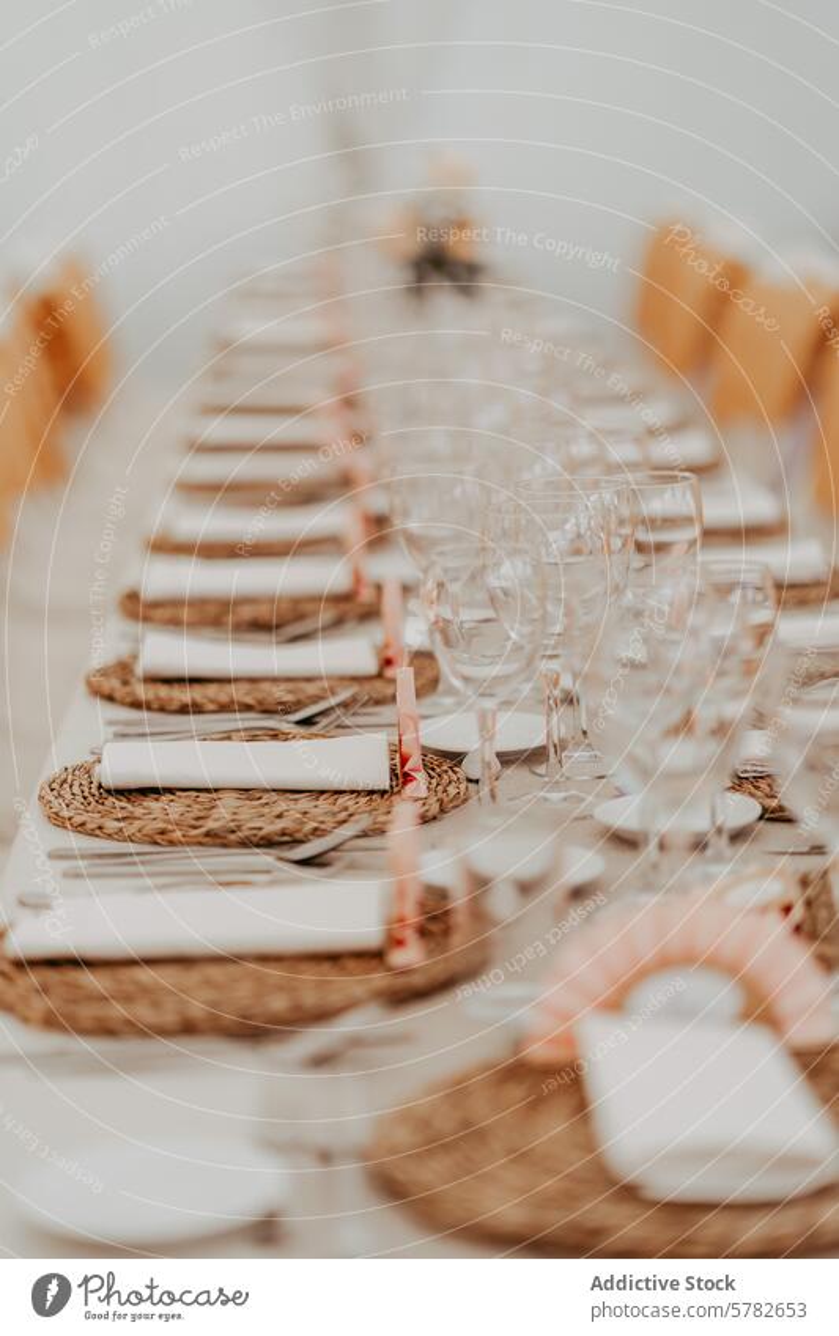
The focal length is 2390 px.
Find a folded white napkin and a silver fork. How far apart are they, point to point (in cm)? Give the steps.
Folded white napkin: at (251, 765), depth ~ 173.3 cm
Silver fork: at (211, 852), depth ~ 161.0 cm
Gap across the image ~ 5.6 cm
Depth gap = 173.3 - 161.0 = 12.3 cm
Straight-line distance = sqrt(gap across the image**2 + depth gap**2) = sqrt(5.6**2 + 12.3**2) = 13.5 cm
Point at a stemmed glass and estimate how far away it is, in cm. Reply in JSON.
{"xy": [739, 672], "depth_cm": 161.4}
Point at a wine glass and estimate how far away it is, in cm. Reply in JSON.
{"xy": [569, 595], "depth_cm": 181.2}
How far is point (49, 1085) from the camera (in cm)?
140.1
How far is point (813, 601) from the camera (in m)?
2.074
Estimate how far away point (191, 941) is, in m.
1.477
